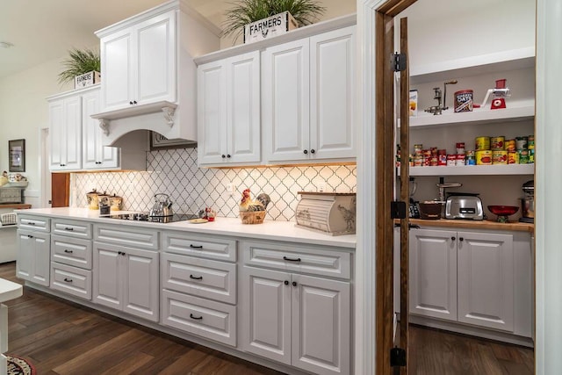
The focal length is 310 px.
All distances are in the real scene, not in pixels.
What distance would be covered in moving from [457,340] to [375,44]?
2393mm

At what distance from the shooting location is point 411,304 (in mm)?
2688

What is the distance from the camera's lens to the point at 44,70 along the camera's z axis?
4934 millimetres

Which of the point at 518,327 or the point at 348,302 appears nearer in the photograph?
the point at 348,302

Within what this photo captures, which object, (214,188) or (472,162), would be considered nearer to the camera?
(472,162)

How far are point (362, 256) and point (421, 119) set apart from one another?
171cm

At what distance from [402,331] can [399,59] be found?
1.55 meters

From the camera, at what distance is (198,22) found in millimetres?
2822

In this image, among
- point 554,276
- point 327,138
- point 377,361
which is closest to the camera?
point 554,276

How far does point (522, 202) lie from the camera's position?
2.50m

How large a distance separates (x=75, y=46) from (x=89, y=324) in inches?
150

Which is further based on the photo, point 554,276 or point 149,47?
point 149,47

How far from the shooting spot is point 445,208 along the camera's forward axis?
273cm

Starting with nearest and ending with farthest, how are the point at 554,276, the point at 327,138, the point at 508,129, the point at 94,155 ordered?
the point at 554,276, the point at 327,138, the point at 508,129, the point at 94,155

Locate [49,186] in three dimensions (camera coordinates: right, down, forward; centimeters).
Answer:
(-376, -1, 498)

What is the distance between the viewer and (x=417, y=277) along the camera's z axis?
266cm

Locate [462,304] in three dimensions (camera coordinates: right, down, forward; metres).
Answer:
(1.48, 0.95, 2.51)

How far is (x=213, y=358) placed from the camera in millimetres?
2211

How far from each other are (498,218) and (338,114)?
1606 mm

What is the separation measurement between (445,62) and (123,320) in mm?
3659

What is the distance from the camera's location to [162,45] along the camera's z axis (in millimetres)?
2691

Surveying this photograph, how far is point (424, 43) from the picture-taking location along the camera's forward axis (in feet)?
9.48

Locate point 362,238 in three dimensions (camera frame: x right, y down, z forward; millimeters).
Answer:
(418, 262, 1578)
